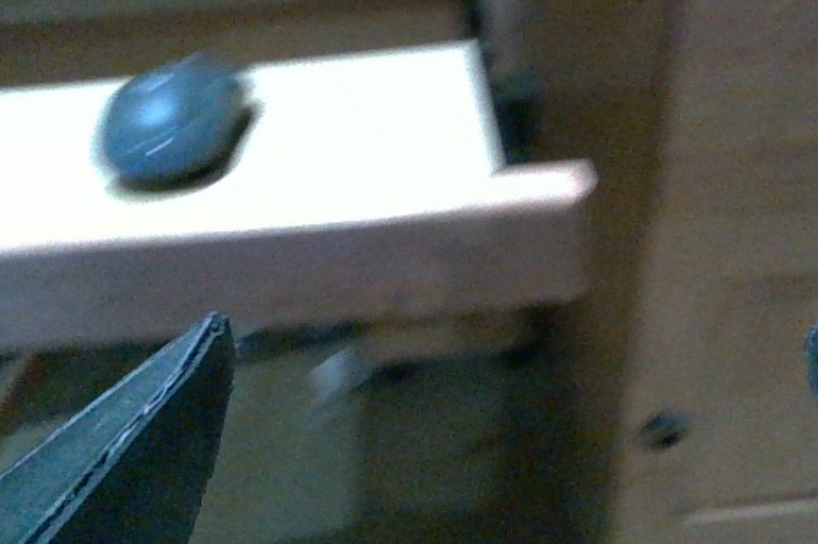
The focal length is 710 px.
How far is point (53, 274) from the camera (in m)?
0.243
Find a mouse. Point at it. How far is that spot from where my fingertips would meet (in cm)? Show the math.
Where the fingertips would meet: at (511, 341), depth ≈ 10.0 cm
Mouse: at (170, 122), depth ≈ 28.1 cm
Ahead = object depth - fingertip depth = 28.1 - 10.0 = 18.1 cm
Right of the fingertips ≈ -12.2 cm
Down from the fingertips ≈ -4.7 cm
Straight-line distance = sqrt(ahead^2 + right^2 + down^2) = sqrt(18.1^2 + (-12.2)^2 + (-4.7)^2) = 22.3 cm
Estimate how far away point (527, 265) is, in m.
0.258
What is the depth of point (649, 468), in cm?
68.3
